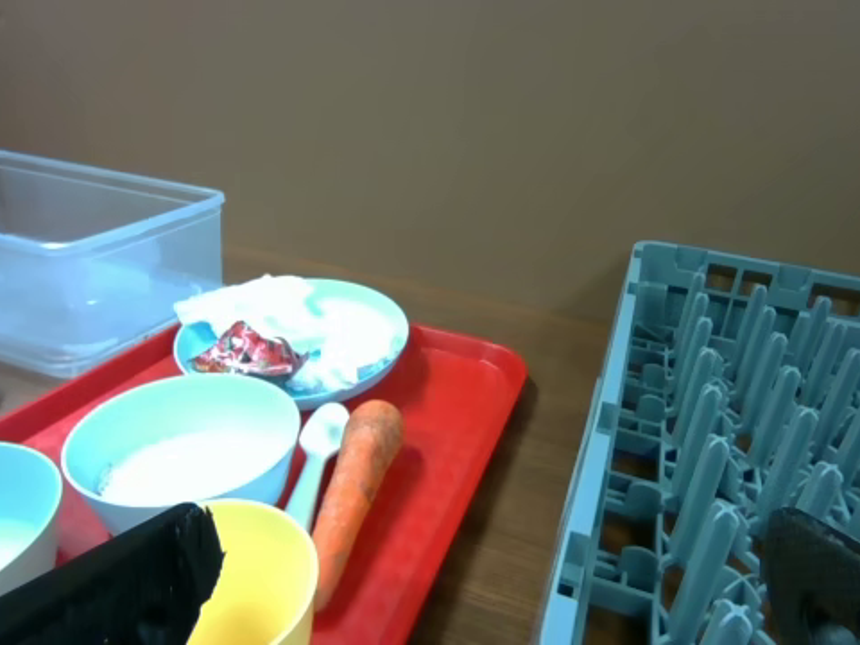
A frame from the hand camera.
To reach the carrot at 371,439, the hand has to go left.
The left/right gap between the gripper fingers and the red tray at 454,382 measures one inch to the left.
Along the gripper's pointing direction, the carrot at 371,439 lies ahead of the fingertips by nine inches.
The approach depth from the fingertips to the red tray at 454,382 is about fourteen inches.
